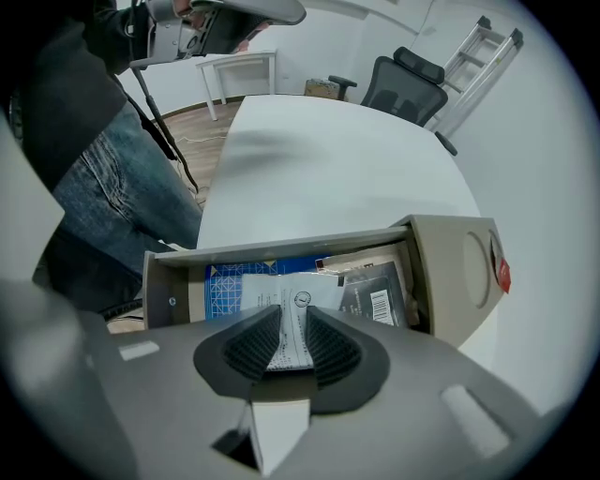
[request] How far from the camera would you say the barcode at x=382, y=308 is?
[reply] Roughly 4 in from the viewpoint.
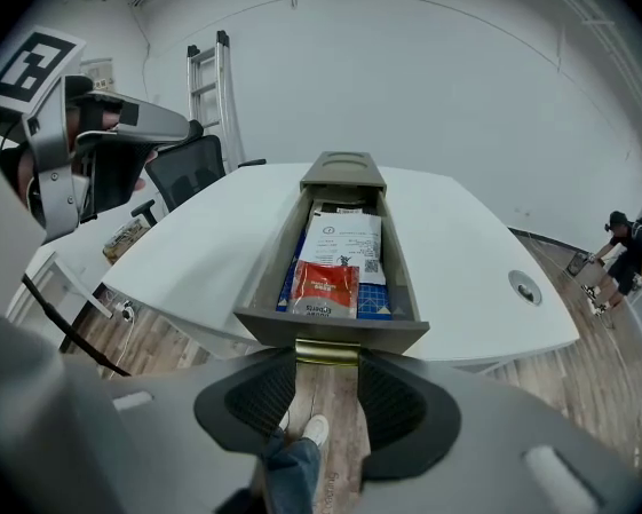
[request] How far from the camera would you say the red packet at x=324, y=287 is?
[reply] Roughly 6 in from the viewpoint.
